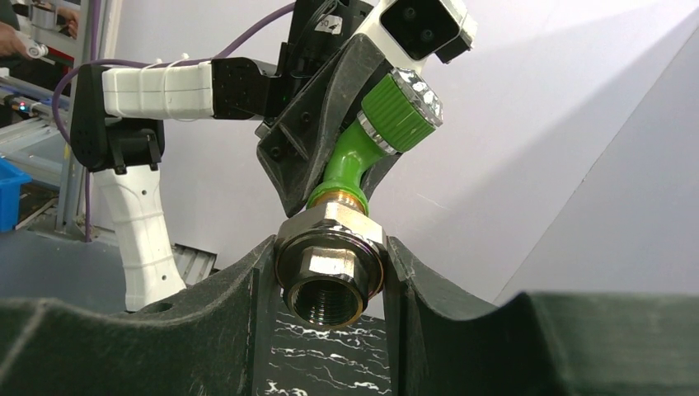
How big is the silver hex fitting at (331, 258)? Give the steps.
Real size: about 4.4 cm
Edge pixels: (331, 201), (331, 327)
Size in pixels = 327 - 201 = 126 px
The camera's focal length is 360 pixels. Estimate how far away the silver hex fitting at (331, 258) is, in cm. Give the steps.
Distance = focal length * real size / size in pixels = 360 * 4.4 / 126 = 12.6 cm
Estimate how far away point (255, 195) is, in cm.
78.2
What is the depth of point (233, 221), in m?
0.805
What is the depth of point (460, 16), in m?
0.222
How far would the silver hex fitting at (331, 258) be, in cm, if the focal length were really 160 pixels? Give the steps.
Distance = focal length * real size / size in pixels = 160 * 4.4 / 126 = 5.6 cm
